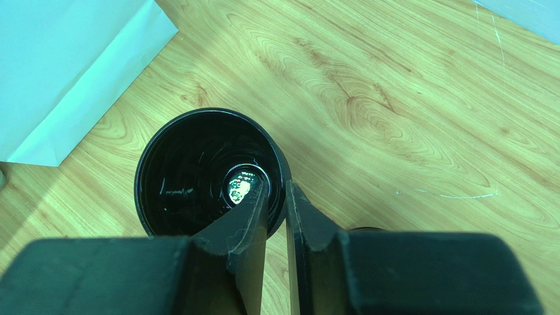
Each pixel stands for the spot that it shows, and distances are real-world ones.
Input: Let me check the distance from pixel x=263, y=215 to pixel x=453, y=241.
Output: about 90 mm
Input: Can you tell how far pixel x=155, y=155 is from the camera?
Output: about 165 mm
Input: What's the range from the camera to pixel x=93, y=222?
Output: about 305 mm
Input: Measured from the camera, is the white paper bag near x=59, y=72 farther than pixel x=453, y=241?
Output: yes
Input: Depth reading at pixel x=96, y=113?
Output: about 311 mm
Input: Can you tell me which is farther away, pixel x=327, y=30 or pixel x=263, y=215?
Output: pixel x=327, y=30
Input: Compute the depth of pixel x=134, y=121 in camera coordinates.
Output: about 316 mm
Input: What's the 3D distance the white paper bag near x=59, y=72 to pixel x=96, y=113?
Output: about 70 mm
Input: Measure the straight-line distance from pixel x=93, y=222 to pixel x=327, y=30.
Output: about 327 mm
